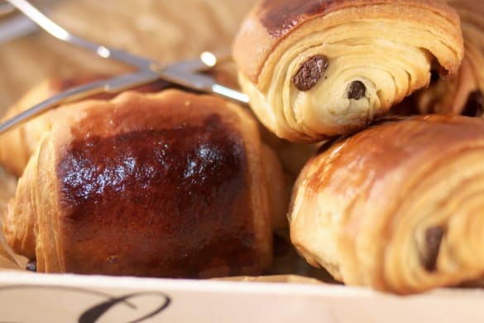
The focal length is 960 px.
Of the pair the golden brown pastry located at <148, 189> and the chocolate chunk located at <433, 247>, the one farther out is the golden brown pastry.
In the real world, the longest dimension of the golden brown pastry located at <148, 189> is about 9.3 centimeters.
The camera depth at the dark brown baked pastry located at <341, 47> is 31.5 centimeters.
